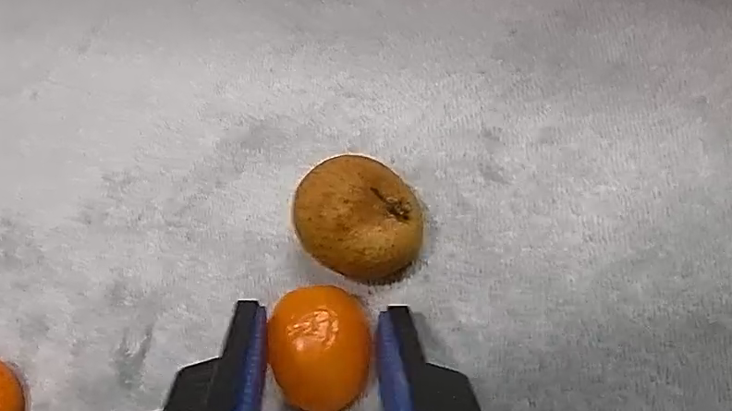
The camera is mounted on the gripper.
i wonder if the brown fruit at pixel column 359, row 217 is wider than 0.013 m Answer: Yes.
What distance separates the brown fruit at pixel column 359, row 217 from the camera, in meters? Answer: 0.117 m.
